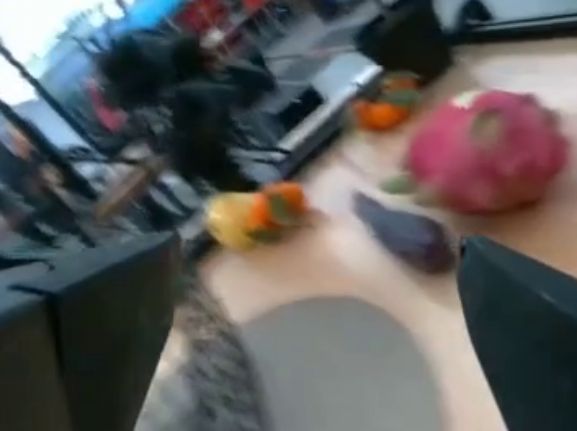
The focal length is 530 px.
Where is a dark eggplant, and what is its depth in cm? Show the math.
Pixel: (412, 234)
Endpoints: (392, 253), (413, 212)
Size in the image = √((413 − 392)² + (253 − 212)²) = 46 px
Actual size ≈ 3.7 cm
Distance from the camera = focal length × actual size ÷ size in the image = 530 × 3.7 ÷ 46 = 42.6 cm
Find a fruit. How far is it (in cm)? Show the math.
Pixel: (487, 152)
Endpoints: (415, 132), (561, 171)
Size in the image = √((561 − 415)² + (171 − 132)²) = 151 px
Actual size ≈ 11.0 cm
Distance from the camera = focal length × actual size ÷ size in the image = 530 × 11.0 ÷ 151 = 38.6 cm
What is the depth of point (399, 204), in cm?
51.1
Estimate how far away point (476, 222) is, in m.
0.406
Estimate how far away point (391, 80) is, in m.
0.690
